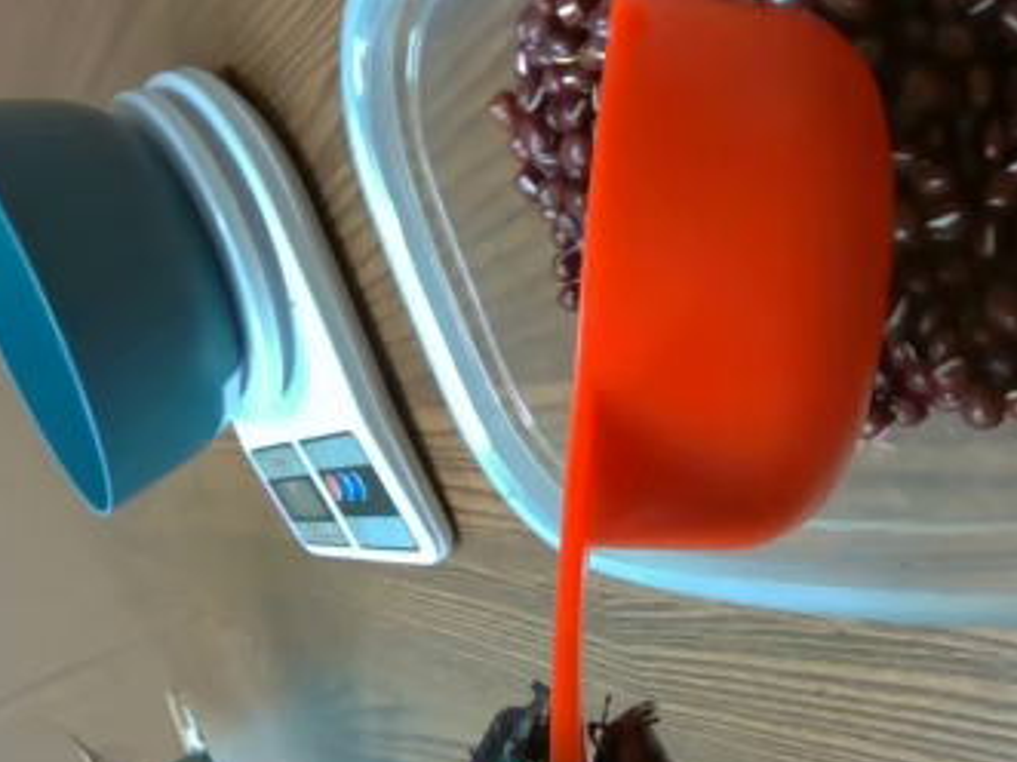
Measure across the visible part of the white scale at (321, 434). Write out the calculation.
Physical span ≈ 21.3 cm
Edge pixels: (168, 71), (376, 556)
Apparent span = √((376 - 168)² + (556 - 71)²) = 528 px
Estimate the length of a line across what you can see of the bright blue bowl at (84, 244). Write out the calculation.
Physical span ≈ 13.9 cm
Edge pixels: (15, 103), (183, 461)
Apparent span = √((183 - 15)² + (461 - 103)²) = 395 px
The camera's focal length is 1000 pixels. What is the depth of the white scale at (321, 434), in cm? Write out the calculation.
Depth = focal length × physical span / apparent span = 1000 × 21.3 / 528 = 40.3 cm
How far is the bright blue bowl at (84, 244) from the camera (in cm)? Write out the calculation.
Depth = focal length × physical span / apparent span = 1000 × 13.9 / 395 = 35.2 cm
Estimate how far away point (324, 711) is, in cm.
66.1
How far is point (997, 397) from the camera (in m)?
0.142
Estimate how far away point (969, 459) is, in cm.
19.8
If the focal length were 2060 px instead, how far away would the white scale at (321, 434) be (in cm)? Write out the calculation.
Depth = focal length × physical span / apparent span = 2060 × 21.3 / 528 = 83.1 cm
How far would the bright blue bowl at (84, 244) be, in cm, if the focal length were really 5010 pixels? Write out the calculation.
Depth = focal length × physical span / apparent span = 5010 × 13.9 / 395 = 176.3 cm
